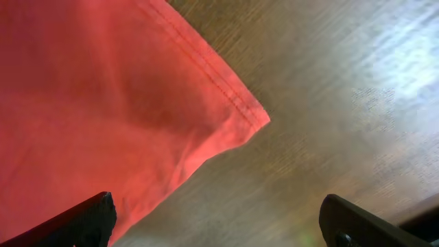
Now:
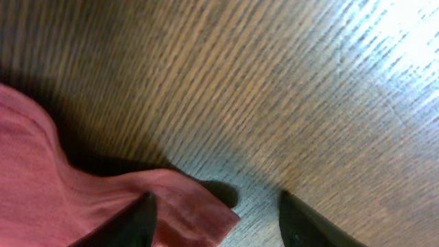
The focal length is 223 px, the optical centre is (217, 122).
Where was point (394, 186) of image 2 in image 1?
[343, 111]
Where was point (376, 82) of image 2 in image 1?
[342, 46]
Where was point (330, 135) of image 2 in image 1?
[316, 71]
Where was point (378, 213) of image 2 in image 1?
[333, 129]
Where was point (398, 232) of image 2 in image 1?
[342, 146]
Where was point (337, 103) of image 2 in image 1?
[323, 53]
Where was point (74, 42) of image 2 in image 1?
out of view
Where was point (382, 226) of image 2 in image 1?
[334, 139]
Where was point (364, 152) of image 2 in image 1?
[331, 86]
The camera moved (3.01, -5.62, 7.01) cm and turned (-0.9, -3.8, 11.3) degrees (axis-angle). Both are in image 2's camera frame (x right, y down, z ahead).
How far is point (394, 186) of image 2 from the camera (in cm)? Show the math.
In image 1: (343, 111)
Lens distortion: small
With the camera's turn undone = (343, 111) rotated by (0.9, 3.8, -11.3) degrees = (358, 80)
Parallax in y = 80 - 186 = -106 px
Pixels from centre = 80 - 122 = -42 px
Depth = (focal length * move down - pixels from centre * move ahead) / parallax = (223 * (-5.62) - (-42) * 7.01) / (-106) = (-1253.26 - (-294.42)) / (-106) = -958.84 / (-106) = 9.0 cm
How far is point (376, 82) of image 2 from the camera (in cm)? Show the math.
In image 1: (342, 46)
Lens distortion: small
With the camera's turn undone = (342, 46) rotated by (0.9, 3.8, -11.3) degrees = (344, 13)
Parallax in y = 13 - 82 = -69 px
Pixels from centre = 13 - 122 = -109 px
Depth = (focal length * move down - pixels from centre * move ahead) / parallax = (223 * (-5.62) - (-109) * 7.01) / (-69) = (-1253.26 - (-764.09)) / (-69) = -489.17 / (-69) = 7.1 cm
